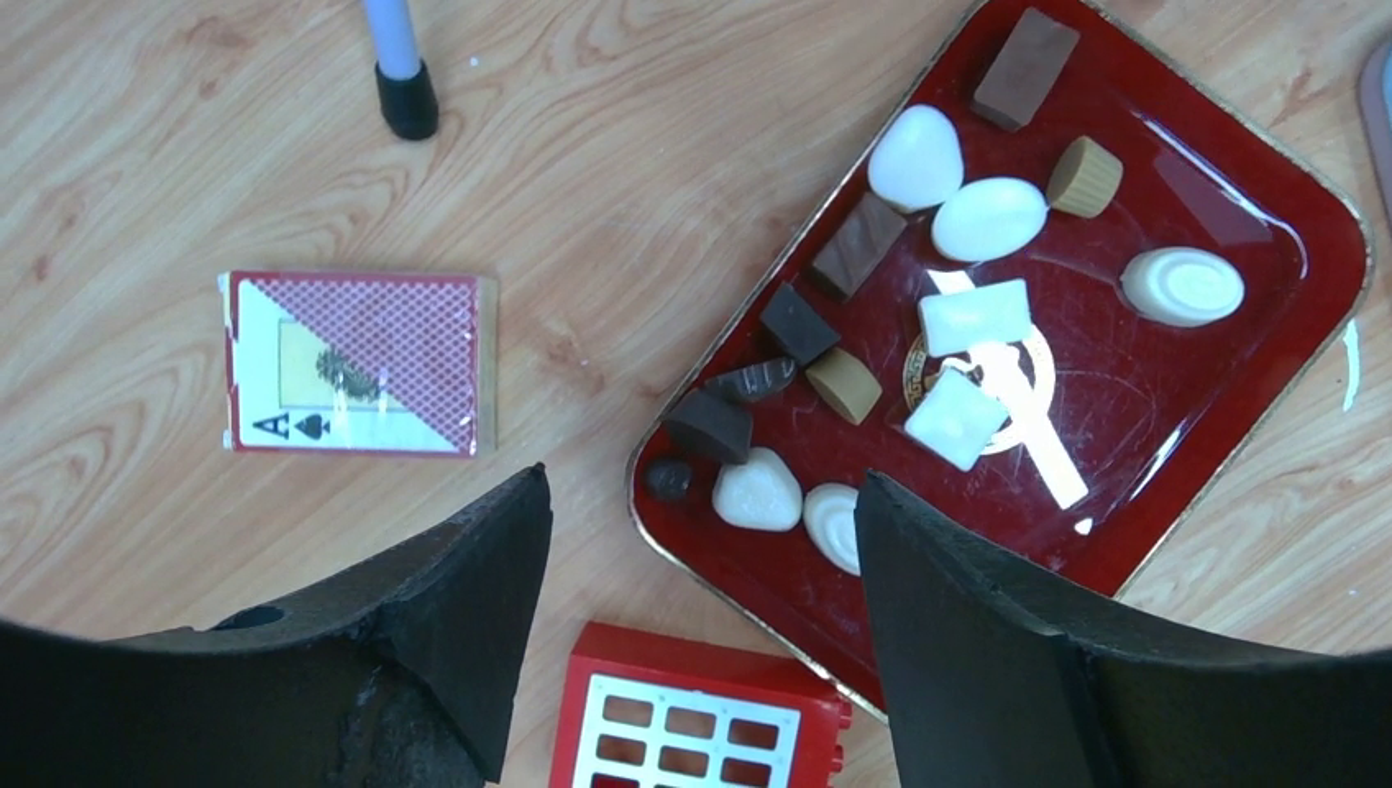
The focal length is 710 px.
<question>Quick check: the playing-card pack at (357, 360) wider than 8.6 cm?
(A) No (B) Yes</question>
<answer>A</answer>
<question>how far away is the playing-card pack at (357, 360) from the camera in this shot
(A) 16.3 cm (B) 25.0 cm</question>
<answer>B</answer>
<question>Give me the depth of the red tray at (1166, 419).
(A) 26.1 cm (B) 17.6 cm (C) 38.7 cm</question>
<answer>A</answer>
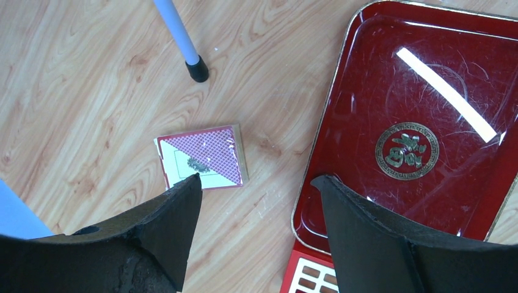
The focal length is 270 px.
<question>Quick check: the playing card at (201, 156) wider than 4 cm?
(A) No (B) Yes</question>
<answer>B</answer>
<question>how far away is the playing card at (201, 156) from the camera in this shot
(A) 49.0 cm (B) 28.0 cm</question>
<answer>B</answer>
